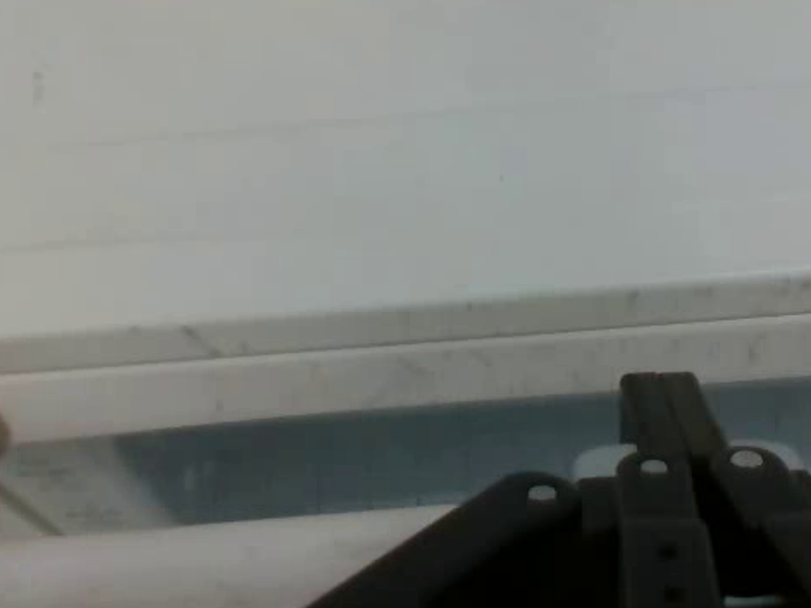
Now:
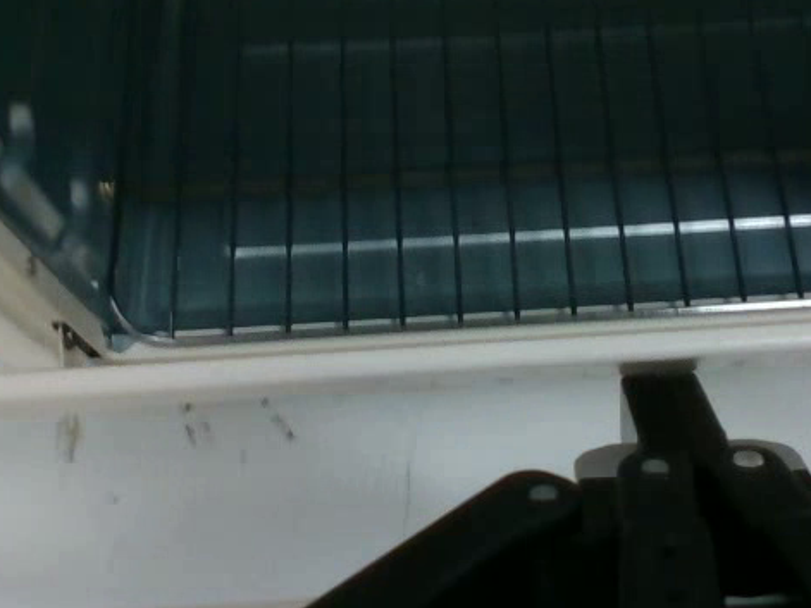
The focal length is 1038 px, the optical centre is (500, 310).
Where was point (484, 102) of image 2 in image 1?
hidden
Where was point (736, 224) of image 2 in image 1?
hidden
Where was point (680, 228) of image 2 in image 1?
hidden
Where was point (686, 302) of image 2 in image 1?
hidden
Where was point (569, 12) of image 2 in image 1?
hidden
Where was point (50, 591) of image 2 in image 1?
out of view
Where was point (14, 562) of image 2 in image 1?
out of view
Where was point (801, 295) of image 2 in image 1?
out of view
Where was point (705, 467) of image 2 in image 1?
on the gripper
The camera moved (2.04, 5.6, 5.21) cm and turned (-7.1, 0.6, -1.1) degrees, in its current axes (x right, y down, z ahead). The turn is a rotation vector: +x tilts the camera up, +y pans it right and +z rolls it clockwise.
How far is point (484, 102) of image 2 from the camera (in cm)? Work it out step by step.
Match in image 1: hidden, so can't triangulate
Depth by eye ≈ 49.9 cm
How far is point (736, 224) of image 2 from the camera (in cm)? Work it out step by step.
Match in image 1: hidden, so can't triangulate
Depth by eye ≈ 47.4 cm
